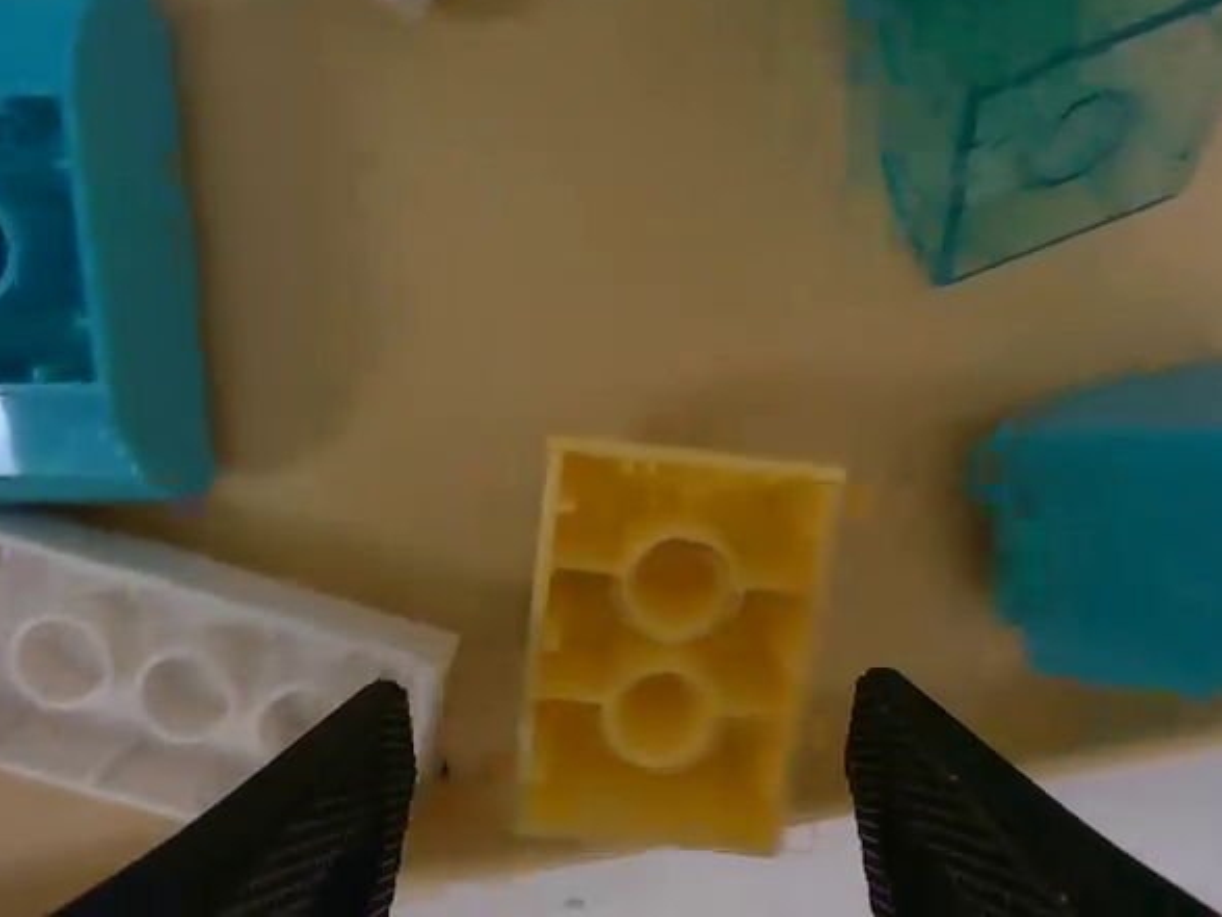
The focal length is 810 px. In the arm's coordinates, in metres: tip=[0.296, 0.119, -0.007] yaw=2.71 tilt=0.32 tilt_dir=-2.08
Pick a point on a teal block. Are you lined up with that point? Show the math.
Teal block: pixel (1154, 533)
Going straight down, the gripper lands at: (635, 720)
Error right in the picture ≈ 0.058 m
Error up in the picture ≈ 0.023 m
Picture right, in the arm's axes = (cos(yaw), sin(yaw)) = (cos(2.71), sin(2.71)) = (-0.908, 0.418)
Picture up, in the arm's axes = (-sin(yaw), cos(yaw)) = (-0.418, -0.908)
Move = error right × picture right + error up × picture up = 0.058 × (-0.908, 0.418) + 0.023 × (-0.418, -0.908) = (-0.062, 0.003) m
Target = tip + move = (0.296, 0.119) + (-0.062, 0.003) = (0.234, 0.122) m
Distance to move = √((-0.062)² + 0.003²) = 0.062 m
Lined up (within 0.02 m)? 0.062 ≥ 0.02, so no
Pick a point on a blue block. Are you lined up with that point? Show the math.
Blue block: pixel (148, 271)
Going straight down, the gripper lands at: (635, 720)
Error right in the picture ≈ -0.056 m
Error up in the picture ≈ 0.053 m
Picture right, in the arm's axes = (cos(yaw), sin(yaw)) = (cos(2.71), sin(2.71)) = (-0.908, 0.418)
Picture up, in the arm's axes = (-sin(yaw), cos(yaw)) = (-0.418, -0.908)
Move = error right × picture right + error up × picture up = -0.056 × (-0.908, 0.418) + 0.053 × (-0.418, -0.908) = (0.029, -0.072) m
Target = tip + move = (0.296, 0.119) + (0.029, -0.072) = (0.325, 0.047) m
Distance to move = √(0.029² + (-0.072)²) = 0.078 m
Lined up (within 0.02 m)? 0.078 ≥ 0.02, so no
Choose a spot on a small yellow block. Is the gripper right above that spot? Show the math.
Small yellow block: pixel (668, 699)
Going straight down, the gripper lands at: (635, 720)
Error right in the picture ≈ 0.004 m
Error up in the picture ≈ 0.005 m
Picture right, in the arm's axes = (cos(yaw), sin(yaw)) = (cos(2.71), sin(2.71)) = (-0.908, 0.418)
Picture up, in the arm's axes = (-sin(yaw), cos(yaw)) = (-0.418, -0.908)
Move = error right × picture right + error up × picture up = 0.004 × (-0.908, 0.418) + 0.005 × (-0.418, -0.908) = (-0.006, -0.003) m
Target = tip + move = (0.296, 0.119) + (-0.006, -0.003) = (0.290, 0.116) m
Distance to move = √((-0.006)² + (-0.003)²) = 0.007 m
Lined up (within 0.02 m)? 0.007 < 0.02, so yes
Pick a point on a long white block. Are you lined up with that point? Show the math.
Long white block: pixel (177, 695)
Going straight down, the gripper lands at: (635, 720)
Error right in the picture ≈ -0.061 m
Error up in the picture ≈ -0.003 m
Picture right, in the arm's axes = (cos(yaw), sin(yaw)) = (cos(2.71), sin(2.71)) = (-0.908, 0.418)
Picture up, in the arm's axes = (-sin(yaw), cos(yaw)) = (-0.418, -0.908)
Move = error right × picture right + error up × picture up = -0.061 × (-0.908, 0.418) + (-0.003) × (-0.418, -0.908) = (0.057, -0.023) m
Target = tip + move = (0.296, 0.119) + (0.057, -0.023) = (0.353, 0.096) m
Distance to move = √(0.057² + (-0.023)²) = 0.061 m
Lined up (within 0.02 m)? 0.061 ≥ 0.02, so no
